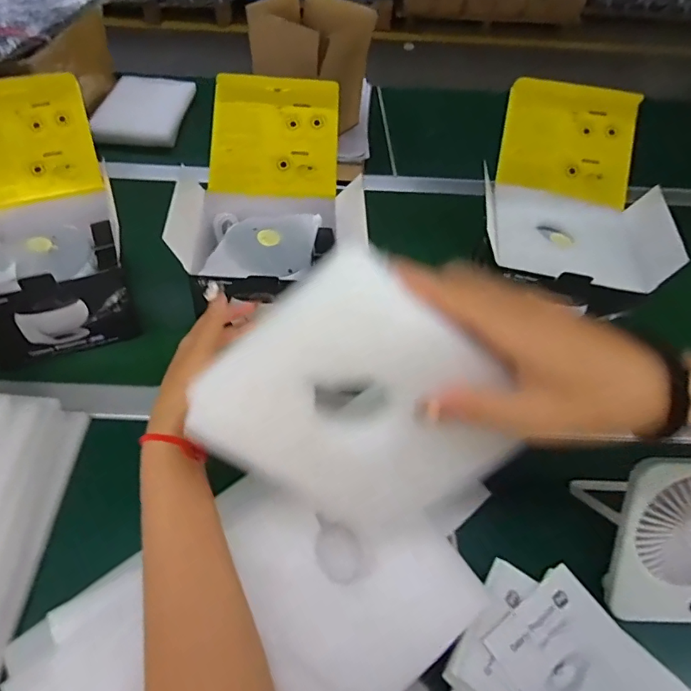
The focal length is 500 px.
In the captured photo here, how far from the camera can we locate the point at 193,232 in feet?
1.836

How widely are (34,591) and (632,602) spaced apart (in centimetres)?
54.9

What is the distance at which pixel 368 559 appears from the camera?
0.433 m

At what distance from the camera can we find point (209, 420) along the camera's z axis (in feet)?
0.970

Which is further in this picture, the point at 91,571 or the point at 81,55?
the point at 81,55

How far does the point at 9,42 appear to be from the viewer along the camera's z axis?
25.11 inches

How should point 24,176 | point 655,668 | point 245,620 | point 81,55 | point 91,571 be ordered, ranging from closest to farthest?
point 245,620, point 655,668, point 91,571, point 24,176, point 81,55

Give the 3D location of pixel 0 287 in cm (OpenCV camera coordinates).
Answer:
(-39.1, -6.5, 51.9)

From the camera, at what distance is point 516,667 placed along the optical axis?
428 millimetres

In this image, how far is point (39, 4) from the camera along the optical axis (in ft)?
2.461

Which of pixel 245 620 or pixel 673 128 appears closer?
pixel 245 620

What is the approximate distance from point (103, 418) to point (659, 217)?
69.4 centimetres

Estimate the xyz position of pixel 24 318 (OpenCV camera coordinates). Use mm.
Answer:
(-364, -30, 526)

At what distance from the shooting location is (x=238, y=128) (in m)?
0.619

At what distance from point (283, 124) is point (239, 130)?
59 mm

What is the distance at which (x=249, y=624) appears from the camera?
33.6 cm

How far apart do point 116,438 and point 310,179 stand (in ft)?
1.299

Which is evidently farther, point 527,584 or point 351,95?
point 351,95

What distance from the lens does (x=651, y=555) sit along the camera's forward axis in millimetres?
498

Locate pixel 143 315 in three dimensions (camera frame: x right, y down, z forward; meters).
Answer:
(-0.297, -0.044, 0.695)

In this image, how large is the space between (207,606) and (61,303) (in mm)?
376

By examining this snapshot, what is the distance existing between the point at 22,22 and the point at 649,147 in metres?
1.458

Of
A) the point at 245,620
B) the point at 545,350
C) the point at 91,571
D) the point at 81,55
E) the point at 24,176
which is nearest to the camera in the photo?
the point at 545,350
